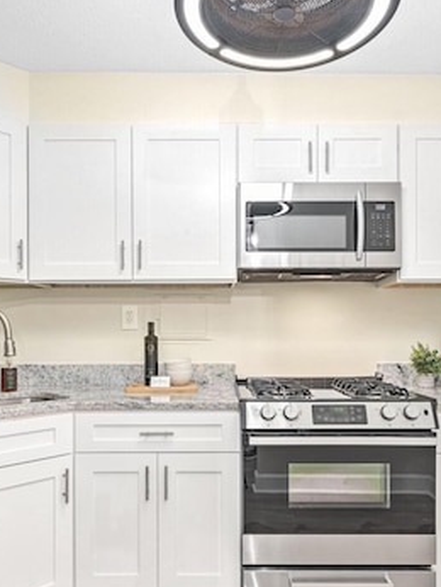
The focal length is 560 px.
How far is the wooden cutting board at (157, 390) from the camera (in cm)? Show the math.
Edge pixels: (125, 390), (198, 389)
True size ≈ 34.2 cm
Size in the image = √((198 − 125)² + (390 − 389)²) = 73 px
Depth = focal length × true size ÷ size in the image = 560 × 34.2 ÷ 73 = 262.4 cm
